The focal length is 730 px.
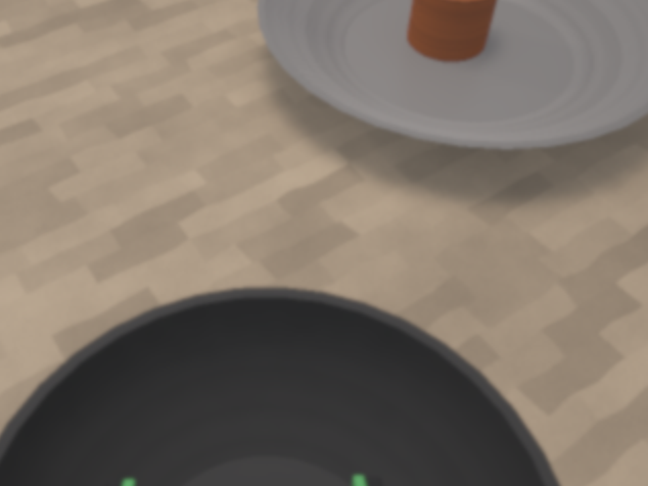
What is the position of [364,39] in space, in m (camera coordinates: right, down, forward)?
(0.017, -0.083, 0.301)

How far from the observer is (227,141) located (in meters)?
0.26

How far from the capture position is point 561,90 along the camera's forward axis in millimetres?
285

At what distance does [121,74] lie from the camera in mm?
286

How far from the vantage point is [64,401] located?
0.16 metres

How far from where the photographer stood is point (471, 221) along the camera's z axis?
0.801ft

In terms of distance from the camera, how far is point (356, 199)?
0.25 metres

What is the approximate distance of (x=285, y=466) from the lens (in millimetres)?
181

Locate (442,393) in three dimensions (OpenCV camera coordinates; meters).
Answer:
(0.027, 0.034, 0.169)

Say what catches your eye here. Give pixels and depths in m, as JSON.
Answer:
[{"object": "plate", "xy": [536, 58], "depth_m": 0.298}, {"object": "bowl", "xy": [266, 482], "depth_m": 0.178}, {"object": "cylinder", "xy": [452, 9], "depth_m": 0.275}]

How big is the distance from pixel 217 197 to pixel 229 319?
8.0 centimetres

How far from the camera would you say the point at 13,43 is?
296mm

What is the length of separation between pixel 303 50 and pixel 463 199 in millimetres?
84
